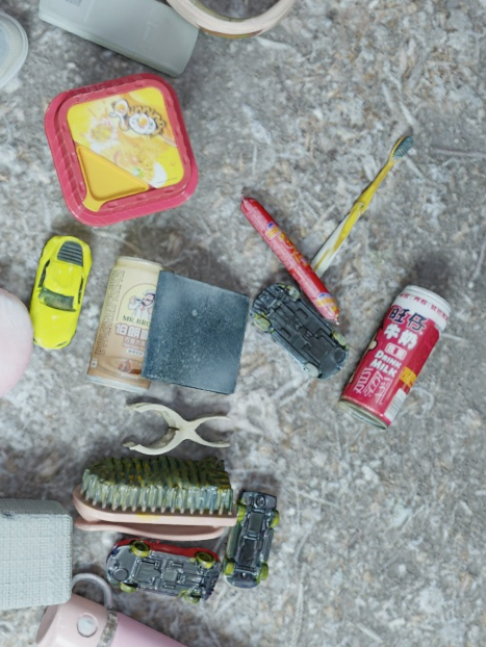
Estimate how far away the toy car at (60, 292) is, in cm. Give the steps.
Edge pixels: (72, 236), (44, 348)
Real size parallel to the image plane ≈ 10.5 cm
Size in pixels = sqrt((72 - 44)^2 + (348 - 236)^2) = 115 px
Focal length ≈ 950 px
Depth = focal length * real size / size in pixels = 950 * 10.5 / 115 = 86.7 cm
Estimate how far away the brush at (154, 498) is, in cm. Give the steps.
Edge pixels: (72, 494), (237, 501)
Real size parallel to the image plane ≈ 14.9 cm
Size in pixels = sqrt((237 - 72)^2 + (501 - 494)^2) = 165 px
Depth = focal length * real size / size in pixels = 950 * 14.9 / 165 = 85.8 cm
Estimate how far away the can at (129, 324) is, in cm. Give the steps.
Edge pixels: (145, 260), (116, 388)
Real size parallel to the image plane ≈ 11.9 cm
Size in pixels = sqrt((145 - 116)^2 + (388 - 260)^2) = 131 px
Depth = focal length * real size / size in pixels = 950 * 11.9 / 131 = 86.3 cm
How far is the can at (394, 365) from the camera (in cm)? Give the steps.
Edge pixels: (431, 292), (360, 419)
Real size parallel to the image plane ≈ 13.8 cm
Size in pixels = sqrt((431 - 360)^2 + (419 - 292)^2) = 145 px
Depth = focal length * real size / size in pixels = 950 * 13.8 / 145 = 90.4 cm
